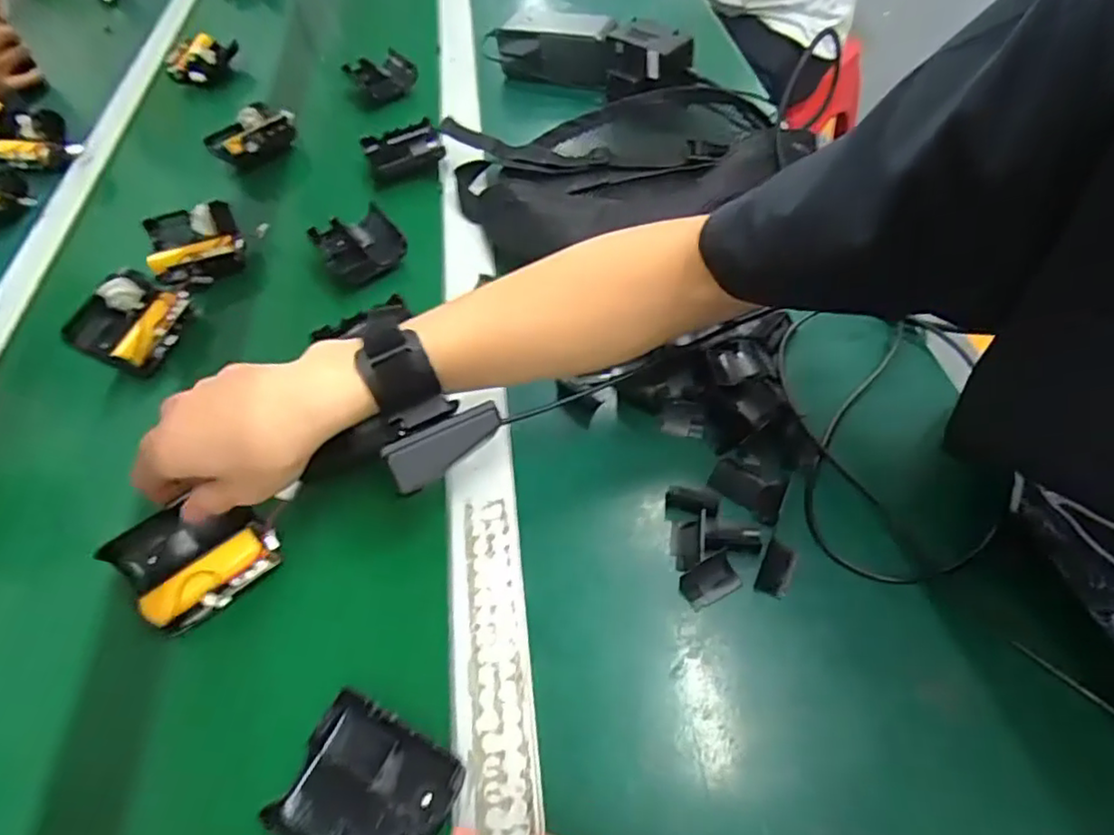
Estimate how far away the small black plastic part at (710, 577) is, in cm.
35.6
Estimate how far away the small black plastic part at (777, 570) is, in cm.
35.9
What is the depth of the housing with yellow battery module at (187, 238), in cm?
58.8
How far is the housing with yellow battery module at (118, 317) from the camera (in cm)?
53.3
